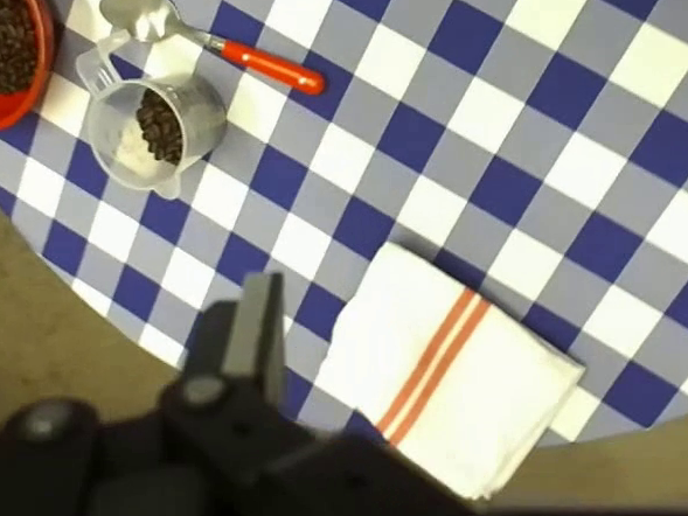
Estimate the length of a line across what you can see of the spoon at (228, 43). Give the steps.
Physical span ≈ 18.2 cm
Endpoints: (100, 1), (319, 74)
Span in the image = √((319 - 100)² + (74 - 1)²) = 231 px
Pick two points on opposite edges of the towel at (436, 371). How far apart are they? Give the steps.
Physical span ≈ 17.6 cm
Endpoints: (344, 307), (537, 442)
Span in the image = √((537 - 344)² + (442 - 307)²) = 236 px
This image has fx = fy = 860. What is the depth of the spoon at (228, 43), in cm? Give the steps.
Distance = focal length · physical span / span in the image = 860 · 18.2 / 231 = 67.8 cm
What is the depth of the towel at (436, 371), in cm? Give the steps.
Distance = focal length · physical span / span in the image = 860 · 17.6 / 236 = 64.1 cm
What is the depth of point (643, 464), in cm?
146.3
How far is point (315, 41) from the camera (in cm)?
64.4
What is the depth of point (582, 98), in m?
0.589
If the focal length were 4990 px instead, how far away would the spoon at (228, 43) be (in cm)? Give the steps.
Distance = focal length · physical span / span in the image = 4990 · 18.2 / 231 = 393.2 cm
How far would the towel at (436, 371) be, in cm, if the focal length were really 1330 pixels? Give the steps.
Distance = focal length · physical span / span in the image = 1330 · 17.6 / 236 = 99.2 cm
